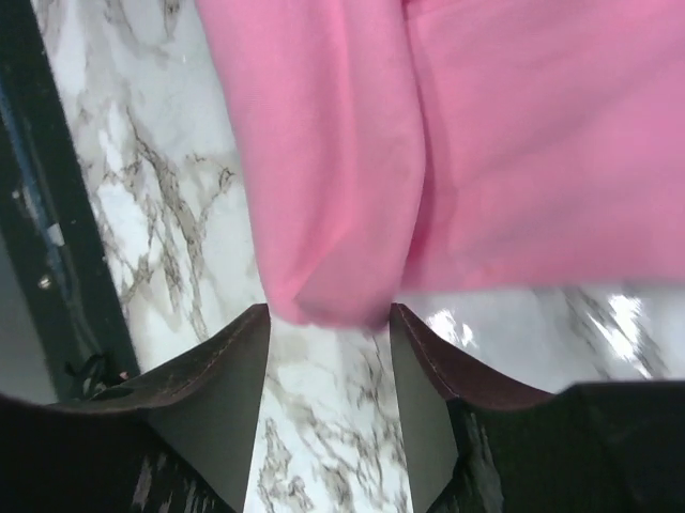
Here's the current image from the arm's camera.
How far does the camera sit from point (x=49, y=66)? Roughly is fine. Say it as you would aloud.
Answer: two hundred sixty-six millimetres
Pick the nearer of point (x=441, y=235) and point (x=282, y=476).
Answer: point (x=441, y=235)
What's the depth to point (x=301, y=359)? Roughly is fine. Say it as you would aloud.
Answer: two hundred thirty-five millimetres
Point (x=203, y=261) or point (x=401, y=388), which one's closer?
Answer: point (x=401, y=388)
